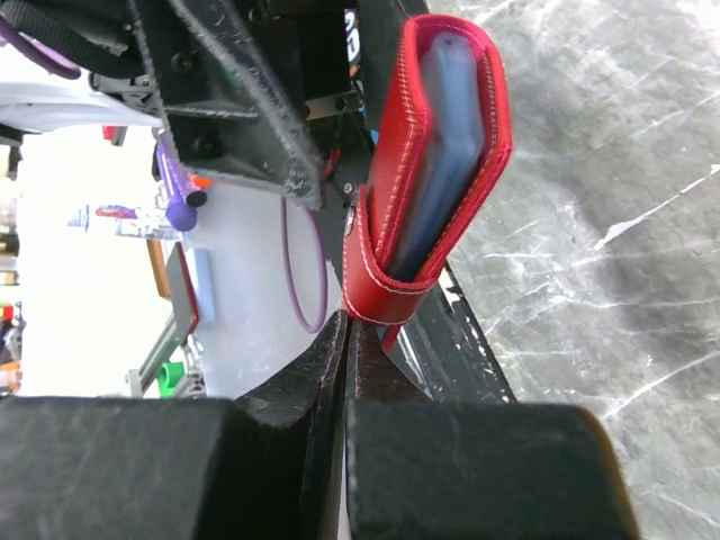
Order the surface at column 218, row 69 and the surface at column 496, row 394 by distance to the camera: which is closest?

The surface at column 218, row 69.

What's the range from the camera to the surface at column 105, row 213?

Approximately 68.5 cm.

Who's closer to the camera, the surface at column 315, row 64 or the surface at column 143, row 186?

The surface at column 315, row 64.

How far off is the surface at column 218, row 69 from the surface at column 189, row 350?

Approximately 68.8 cm.

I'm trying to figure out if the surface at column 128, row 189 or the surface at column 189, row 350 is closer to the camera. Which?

The surface at column 189, row 350.

